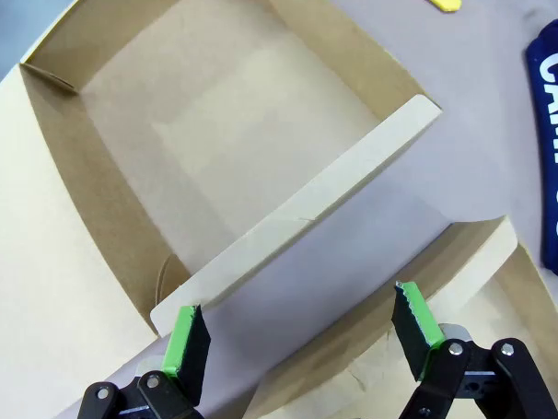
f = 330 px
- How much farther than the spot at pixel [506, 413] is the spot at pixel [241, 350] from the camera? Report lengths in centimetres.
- 17.6 cm
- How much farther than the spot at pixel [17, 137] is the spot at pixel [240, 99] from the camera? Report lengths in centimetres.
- 6.9 cm
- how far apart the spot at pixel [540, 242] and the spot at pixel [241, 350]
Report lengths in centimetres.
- 25.9 cm
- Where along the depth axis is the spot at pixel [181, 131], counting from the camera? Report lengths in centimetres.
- 25.8 cm
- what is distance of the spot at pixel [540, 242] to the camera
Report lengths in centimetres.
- 21.5 cm
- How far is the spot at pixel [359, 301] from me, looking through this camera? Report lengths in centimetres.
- 23.3 cm
